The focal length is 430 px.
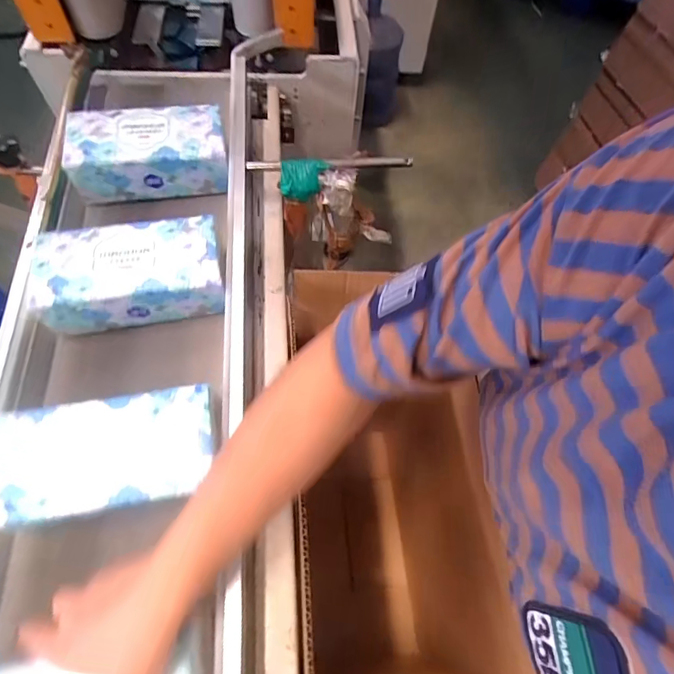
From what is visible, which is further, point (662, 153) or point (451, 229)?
point (451, 229)

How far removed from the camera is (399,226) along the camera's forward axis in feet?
5.84

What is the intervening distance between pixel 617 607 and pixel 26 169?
0.62 meters

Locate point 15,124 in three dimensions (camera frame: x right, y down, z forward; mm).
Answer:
(-1331, -879, 1780)

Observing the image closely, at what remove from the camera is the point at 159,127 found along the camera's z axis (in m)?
0.47

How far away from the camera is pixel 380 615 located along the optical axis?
68.7 cm

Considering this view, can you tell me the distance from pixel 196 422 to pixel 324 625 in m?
0.49

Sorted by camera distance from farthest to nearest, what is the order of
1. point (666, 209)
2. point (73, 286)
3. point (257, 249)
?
point (257, 249) → point (73, 286) → point (666, 209)

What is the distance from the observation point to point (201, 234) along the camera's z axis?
427 mm

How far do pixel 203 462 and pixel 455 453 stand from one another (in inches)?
11.98

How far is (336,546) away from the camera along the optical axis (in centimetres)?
73.3

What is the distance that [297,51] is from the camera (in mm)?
588

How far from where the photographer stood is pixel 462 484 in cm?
49.5

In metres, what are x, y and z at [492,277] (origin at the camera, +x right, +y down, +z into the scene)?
(0.082, -0.031, 0.227)

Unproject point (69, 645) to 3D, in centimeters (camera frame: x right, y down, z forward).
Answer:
(-16.8, 19.4, 27.0)

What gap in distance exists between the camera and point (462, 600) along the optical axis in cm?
49.7

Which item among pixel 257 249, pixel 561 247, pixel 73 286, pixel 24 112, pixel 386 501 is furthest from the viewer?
pixel 24 112

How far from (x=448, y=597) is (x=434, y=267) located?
0.47m

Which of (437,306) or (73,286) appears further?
(73,286)

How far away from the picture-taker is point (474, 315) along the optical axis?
235 millimetres

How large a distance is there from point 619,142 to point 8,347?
46.8cm

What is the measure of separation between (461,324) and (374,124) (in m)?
1.76

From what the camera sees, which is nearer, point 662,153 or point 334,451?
point 662,153
